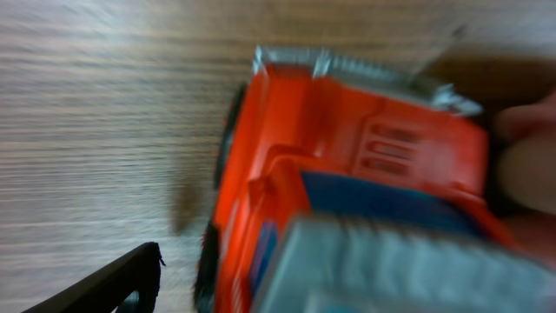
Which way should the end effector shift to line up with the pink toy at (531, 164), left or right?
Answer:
The answer is right.
